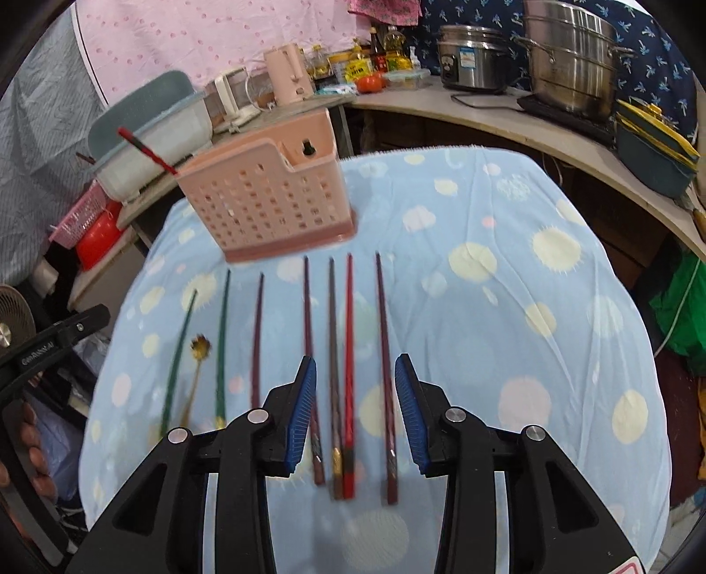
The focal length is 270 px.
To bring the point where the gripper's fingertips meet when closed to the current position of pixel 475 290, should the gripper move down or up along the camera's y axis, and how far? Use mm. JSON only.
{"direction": "up", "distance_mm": 43}

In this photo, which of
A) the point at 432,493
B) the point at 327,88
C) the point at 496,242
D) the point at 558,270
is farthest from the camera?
the point at 327,88

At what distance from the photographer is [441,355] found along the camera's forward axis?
0.689 ft

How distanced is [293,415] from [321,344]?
6.39 inches

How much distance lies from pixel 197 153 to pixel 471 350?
0.853 metres

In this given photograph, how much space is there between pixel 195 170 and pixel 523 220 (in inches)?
14.85

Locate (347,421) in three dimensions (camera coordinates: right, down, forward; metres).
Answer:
(-0.006, 0.094, 0.192)

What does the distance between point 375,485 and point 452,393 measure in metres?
0.089

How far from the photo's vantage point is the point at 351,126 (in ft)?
2.856

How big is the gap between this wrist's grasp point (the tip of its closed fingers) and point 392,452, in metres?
0.090

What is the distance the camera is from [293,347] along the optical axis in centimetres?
24.5

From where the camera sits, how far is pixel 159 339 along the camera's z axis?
28.6 cm

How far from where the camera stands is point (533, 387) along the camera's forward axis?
172 mm

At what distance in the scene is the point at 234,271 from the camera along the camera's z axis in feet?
1.091

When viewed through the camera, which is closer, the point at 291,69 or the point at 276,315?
the point at 276,315

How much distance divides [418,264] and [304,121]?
0.202m

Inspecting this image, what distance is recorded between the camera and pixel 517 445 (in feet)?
0.208

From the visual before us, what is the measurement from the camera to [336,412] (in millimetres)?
199

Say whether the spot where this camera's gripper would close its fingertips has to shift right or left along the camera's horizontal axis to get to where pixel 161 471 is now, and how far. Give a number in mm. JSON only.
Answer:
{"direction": "left", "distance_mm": 54}

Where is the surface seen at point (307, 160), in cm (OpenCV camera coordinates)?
(-5.6, -16.1, 29.2)

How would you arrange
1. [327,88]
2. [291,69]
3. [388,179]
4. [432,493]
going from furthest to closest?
[327,88]
[291,69]
[388,179]
[432,493]

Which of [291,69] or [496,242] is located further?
[291,69]

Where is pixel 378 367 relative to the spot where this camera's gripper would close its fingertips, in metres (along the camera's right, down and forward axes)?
(0.018, 0.020, 0.088)

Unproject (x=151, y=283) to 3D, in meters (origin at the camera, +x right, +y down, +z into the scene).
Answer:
(-0.341, -0.023, 0.366)

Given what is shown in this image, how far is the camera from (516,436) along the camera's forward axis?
68mm

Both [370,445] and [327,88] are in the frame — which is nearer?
[370,445]

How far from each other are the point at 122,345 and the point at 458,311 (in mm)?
447
